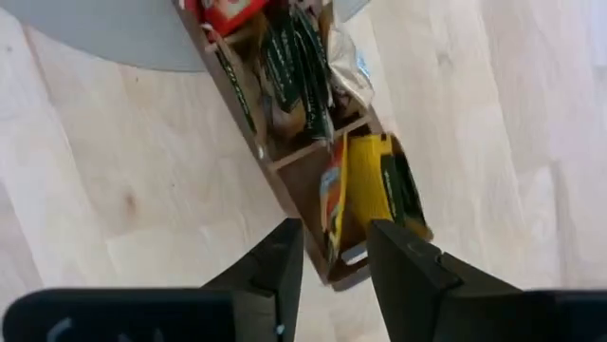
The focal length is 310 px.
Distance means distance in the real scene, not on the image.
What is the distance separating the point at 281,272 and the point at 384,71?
0.20m

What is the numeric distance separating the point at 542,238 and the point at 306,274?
8.37 inches

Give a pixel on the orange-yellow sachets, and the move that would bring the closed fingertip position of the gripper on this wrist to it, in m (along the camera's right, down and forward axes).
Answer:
(375, 194), offset (0.025, -0.007, 0.047)

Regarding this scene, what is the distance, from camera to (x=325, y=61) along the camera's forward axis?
5.57 inches

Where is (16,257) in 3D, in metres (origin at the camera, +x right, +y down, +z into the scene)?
(-0.198, 0.059, 0.208)

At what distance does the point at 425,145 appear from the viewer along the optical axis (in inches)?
9.57

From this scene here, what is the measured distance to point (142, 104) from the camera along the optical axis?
21.0 cm

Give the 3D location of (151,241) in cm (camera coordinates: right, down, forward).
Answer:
(-11.1, 5.0, 22.0)

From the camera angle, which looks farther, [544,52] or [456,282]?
[544,52]

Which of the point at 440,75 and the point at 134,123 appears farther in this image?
the point at 440,75

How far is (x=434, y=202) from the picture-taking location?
9.82 inches

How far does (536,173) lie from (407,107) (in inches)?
5.18

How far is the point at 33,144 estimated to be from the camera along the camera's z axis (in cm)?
20.2

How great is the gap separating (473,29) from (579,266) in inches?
9.19

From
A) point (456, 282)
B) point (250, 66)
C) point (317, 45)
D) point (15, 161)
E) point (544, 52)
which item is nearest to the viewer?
point (456, 282)

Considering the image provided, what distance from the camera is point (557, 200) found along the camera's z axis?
26.6 cm

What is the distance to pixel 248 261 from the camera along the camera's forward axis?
69 mm

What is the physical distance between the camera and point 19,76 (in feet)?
0.65
